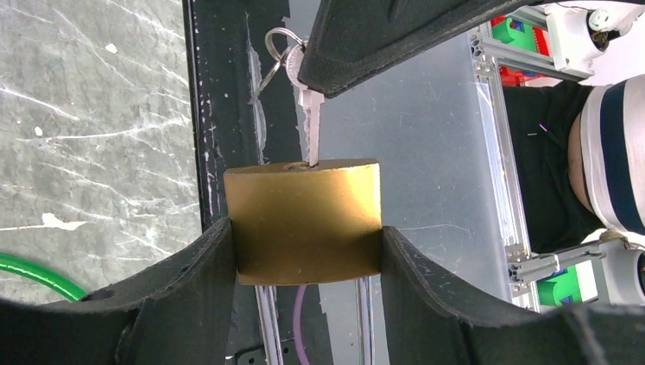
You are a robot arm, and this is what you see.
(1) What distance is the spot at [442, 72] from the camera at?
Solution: Around 63.8 centimetres.
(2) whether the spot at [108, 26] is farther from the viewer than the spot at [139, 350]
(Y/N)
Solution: Y
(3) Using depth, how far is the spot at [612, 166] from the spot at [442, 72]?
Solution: Somewhere around 47.3 centimetres.
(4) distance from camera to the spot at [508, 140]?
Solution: Estimated at 71.3 centimetres.
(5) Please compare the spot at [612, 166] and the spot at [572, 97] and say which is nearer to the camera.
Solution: It's the spot at [612, 166].
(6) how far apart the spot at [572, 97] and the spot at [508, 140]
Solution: 35.0 centimetres
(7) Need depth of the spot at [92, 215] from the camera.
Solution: That's 34.5 centimetres.
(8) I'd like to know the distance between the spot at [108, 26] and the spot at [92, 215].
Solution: Around 19.1 centimetres, point to point.
